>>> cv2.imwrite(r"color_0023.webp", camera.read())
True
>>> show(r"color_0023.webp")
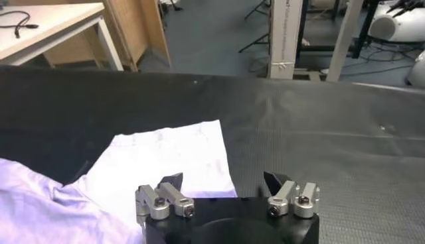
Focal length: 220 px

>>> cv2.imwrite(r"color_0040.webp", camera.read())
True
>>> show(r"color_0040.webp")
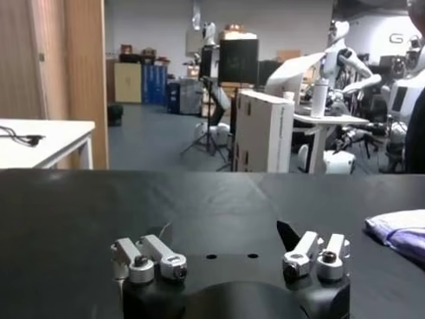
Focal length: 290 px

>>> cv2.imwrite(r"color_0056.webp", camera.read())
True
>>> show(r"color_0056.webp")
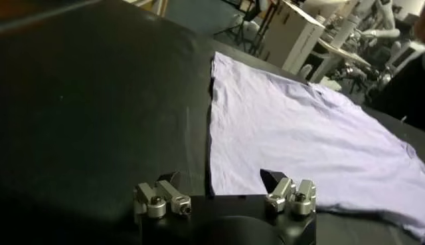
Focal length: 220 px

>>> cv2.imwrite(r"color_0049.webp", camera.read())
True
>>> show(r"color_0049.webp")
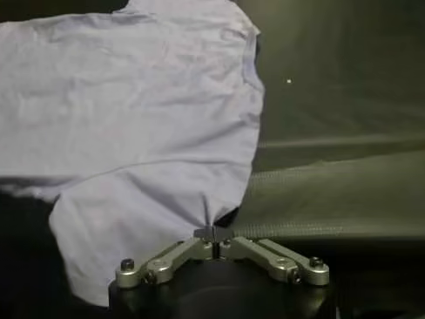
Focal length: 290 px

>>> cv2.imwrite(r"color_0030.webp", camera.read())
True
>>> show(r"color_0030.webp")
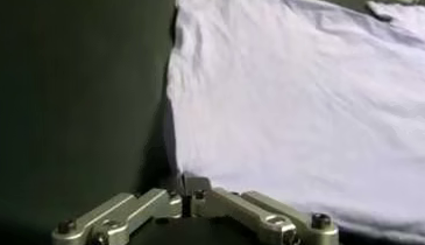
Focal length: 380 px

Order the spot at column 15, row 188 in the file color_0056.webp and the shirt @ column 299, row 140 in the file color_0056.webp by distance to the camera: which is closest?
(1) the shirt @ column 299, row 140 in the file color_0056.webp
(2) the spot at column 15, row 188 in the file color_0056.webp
2
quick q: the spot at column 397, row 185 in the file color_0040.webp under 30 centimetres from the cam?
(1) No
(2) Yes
1
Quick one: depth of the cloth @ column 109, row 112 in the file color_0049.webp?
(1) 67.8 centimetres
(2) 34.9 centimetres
2
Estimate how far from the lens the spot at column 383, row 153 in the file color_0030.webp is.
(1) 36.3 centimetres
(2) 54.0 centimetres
1
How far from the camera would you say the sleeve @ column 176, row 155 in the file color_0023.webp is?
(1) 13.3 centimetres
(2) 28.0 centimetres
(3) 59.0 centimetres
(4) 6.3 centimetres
2
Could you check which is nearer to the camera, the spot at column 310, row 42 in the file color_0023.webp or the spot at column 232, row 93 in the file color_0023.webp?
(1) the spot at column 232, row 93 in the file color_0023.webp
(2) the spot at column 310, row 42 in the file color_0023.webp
1
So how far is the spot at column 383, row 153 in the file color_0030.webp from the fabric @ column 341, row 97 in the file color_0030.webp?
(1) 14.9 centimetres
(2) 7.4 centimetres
2
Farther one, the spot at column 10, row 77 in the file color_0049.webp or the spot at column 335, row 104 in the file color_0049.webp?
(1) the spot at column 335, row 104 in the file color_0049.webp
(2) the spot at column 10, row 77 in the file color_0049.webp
2
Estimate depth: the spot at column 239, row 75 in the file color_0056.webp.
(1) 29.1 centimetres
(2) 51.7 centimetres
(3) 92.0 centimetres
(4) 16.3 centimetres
2
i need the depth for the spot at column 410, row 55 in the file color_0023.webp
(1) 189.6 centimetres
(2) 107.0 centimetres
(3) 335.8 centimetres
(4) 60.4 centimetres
1
